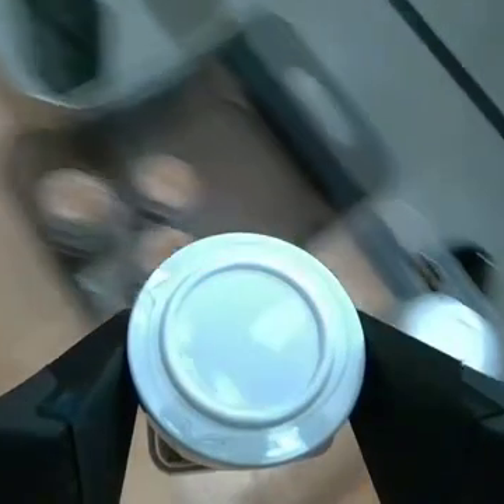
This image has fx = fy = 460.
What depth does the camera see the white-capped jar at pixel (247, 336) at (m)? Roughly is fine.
The white-capped jar at pixel (247, 336) sits 0.09 m from the camera.
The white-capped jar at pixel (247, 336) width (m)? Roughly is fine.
Edge to edge, the white-capped jar at pixel (247, 336) spans 0.04 m.
